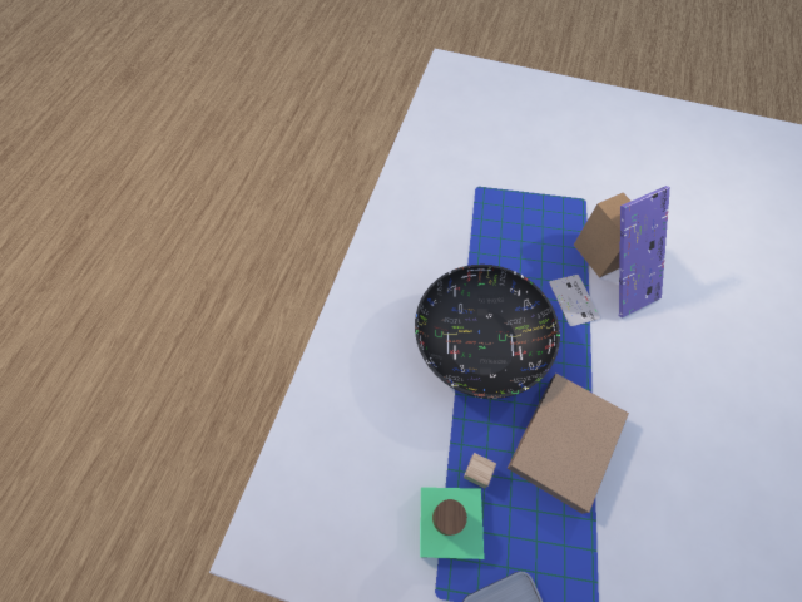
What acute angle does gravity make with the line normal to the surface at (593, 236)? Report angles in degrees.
90
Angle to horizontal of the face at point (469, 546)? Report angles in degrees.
0
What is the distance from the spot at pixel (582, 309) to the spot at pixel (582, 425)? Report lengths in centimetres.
20.3
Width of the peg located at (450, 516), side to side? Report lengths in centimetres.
4.0
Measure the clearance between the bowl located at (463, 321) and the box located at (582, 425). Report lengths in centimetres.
2.1
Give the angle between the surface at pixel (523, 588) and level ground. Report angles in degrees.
1
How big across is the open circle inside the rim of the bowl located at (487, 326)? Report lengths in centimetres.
20.5
